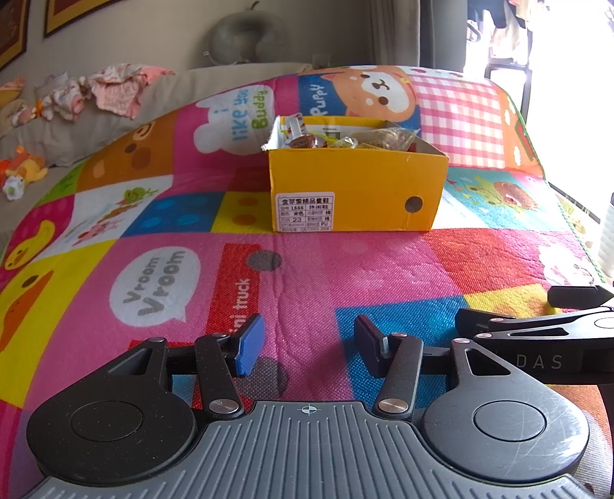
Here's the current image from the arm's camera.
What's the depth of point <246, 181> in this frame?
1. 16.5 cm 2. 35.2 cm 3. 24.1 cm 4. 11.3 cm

2

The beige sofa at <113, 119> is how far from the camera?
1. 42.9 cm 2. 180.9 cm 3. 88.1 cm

3

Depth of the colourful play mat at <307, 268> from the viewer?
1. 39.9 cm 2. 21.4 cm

2

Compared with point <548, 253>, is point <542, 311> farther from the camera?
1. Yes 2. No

2

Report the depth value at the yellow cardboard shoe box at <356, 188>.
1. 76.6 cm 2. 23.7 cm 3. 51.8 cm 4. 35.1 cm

2

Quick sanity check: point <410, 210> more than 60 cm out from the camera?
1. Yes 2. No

2

